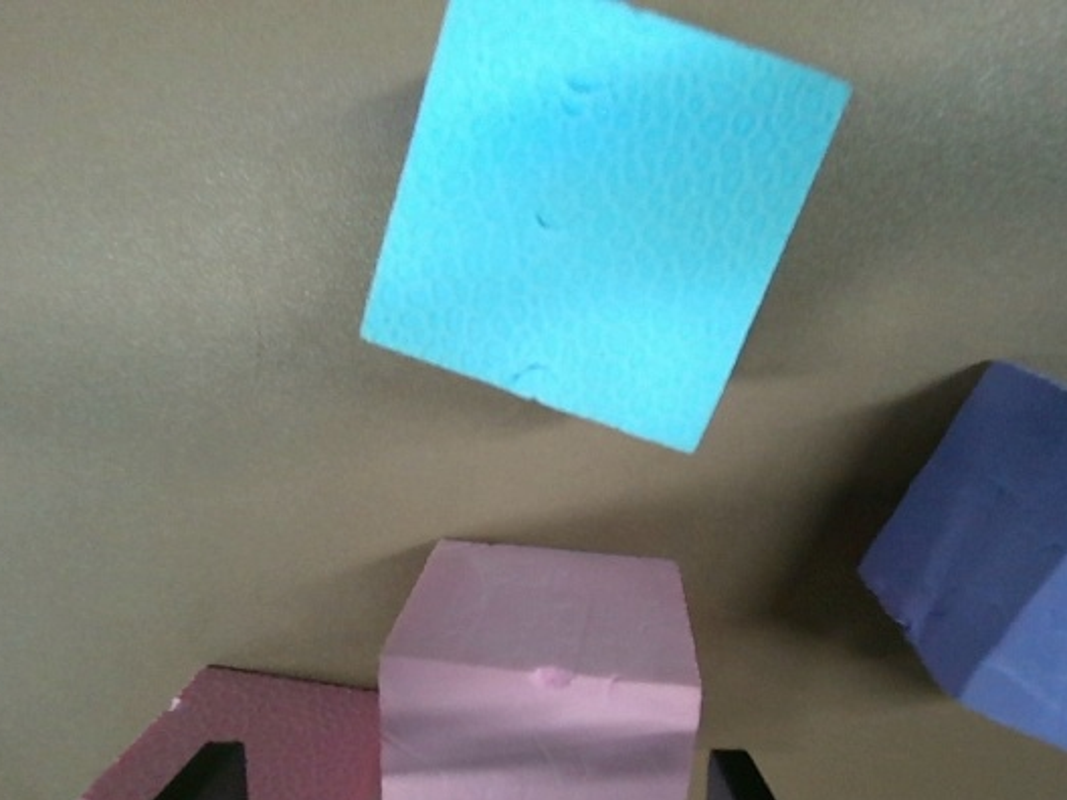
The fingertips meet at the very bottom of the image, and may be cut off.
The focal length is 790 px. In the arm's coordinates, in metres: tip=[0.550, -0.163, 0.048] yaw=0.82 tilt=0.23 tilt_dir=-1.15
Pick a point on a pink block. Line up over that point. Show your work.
Pink block: at (542, 738)
Where the gripper would land: (478, 789)
Gap right in the image ~ 0.015 m
Gap up in the image ~ 0.018 m
Image right, in the arm's axes = (cos(yaw), sin(yaw)) = (cos(0.82), sin(0.82)) = (0.682, 0.731)
Image up, in the arm's axes = (-sin(yaw), cos(yaw)) = (-0.731, 0.682)
Move = gap right * image right + gap up * image up = 0.015 * (0.682, 0.731) + 0.018 * (-0.731, 0.682) = (-0.003, 0.023) m
Goal = tip + move = (0.550, -0.163) + (-0.003, 0.023) = (0.547, -0.140) m
Distance to move = sqrt((-0.003)**2 + 0.023**2) = 0.023 m
Lined up to begin with (within 0.02 m)? 0.023 >= 0.02, so no
